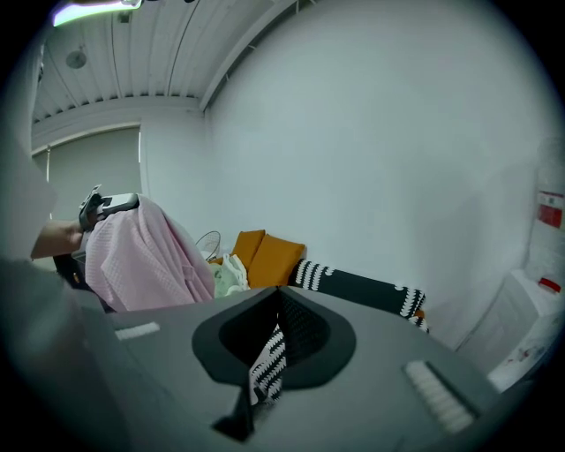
Question: please estimate depth for the surface at [271, 116]
(1) 0.544 m
(2) 0.922 m
Answer: 2

Question: Assess if the surface at [274, 245] is at a larger distance from the camera than the surface at [342, 256].
(1) Yes
(2) No
Answer: 1

Question: Taking depth into account, what's the distance between the surface at [328, 141] and the surface at [342, 256]?
(1) 0.696 m
(2) 1.388 m
Answer: 1

